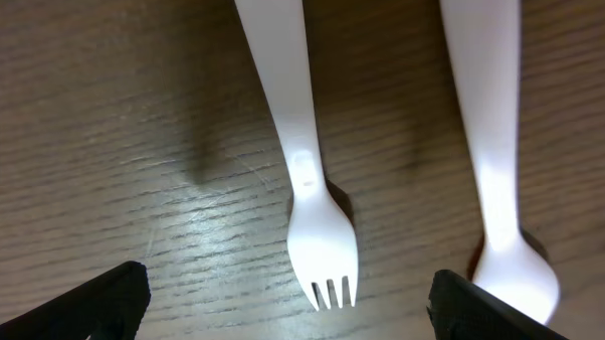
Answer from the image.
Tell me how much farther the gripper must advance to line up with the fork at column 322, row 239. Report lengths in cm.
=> 2.9 cm
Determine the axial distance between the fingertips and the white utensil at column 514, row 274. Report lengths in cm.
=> 3.1 cm
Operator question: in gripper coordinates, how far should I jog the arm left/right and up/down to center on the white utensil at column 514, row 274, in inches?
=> right by 3.6 in, then down by 0.8 in
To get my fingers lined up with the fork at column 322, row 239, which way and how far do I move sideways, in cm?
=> right by 1.3 cm
